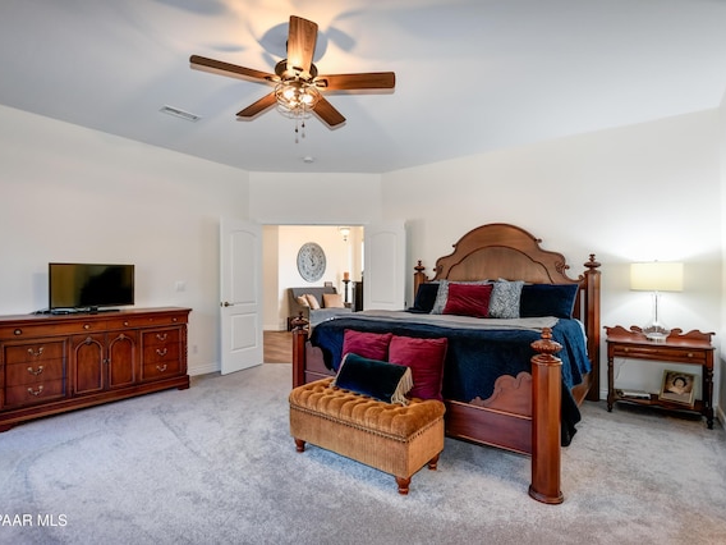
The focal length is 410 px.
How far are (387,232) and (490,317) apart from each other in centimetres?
201

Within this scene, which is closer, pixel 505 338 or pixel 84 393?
pixel 505 338

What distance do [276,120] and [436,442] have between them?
315 cm

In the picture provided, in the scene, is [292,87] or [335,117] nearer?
[292,87]

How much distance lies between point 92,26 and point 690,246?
16.3 feet

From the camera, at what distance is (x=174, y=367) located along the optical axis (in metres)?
4.34

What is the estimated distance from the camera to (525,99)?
3.48 m

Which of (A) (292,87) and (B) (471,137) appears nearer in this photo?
(A) (292,87)

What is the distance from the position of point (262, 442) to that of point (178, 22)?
9.30 ft

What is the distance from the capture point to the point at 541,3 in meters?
2.23

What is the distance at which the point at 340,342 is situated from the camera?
332 cm

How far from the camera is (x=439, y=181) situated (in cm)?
542

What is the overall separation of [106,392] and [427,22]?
13.3 feet

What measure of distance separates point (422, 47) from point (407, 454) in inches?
98.4

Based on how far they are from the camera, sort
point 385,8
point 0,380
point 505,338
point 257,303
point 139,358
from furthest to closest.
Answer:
1. point 257,303
2. point 139,358
3. point 0,380
4. point 505,338
5. point 385,8

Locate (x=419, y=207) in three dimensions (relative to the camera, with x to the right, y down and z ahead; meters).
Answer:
(0.77, -0.88, 5.60)

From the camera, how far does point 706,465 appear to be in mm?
2718

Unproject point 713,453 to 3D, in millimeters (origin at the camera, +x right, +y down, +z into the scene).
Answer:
(2434, 1257, 2894)

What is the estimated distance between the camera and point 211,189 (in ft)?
17.4

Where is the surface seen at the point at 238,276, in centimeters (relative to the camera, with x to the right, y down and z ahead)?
(-167, 6, 539)

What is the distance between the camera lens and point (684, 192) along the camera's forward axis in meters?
3.83

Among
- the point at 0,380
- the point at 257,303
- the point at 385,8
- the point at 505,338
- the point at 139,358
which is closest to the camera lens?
the point at 385,8

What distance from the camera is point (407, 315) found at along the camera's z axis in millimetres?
3979
